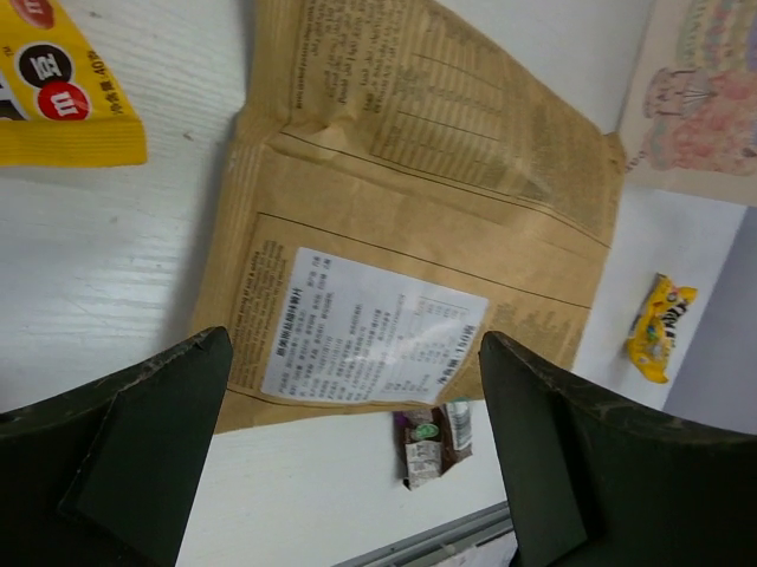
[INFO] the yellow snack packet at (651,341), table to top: 37 millimetres
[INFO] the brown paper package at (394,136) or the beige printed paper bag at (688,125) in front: The brown paper package
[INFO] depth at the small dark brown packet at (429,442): 321 millimetres
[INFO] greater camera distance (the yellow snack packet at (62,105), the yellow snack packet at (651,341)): The yellow snack packet at (651,341)
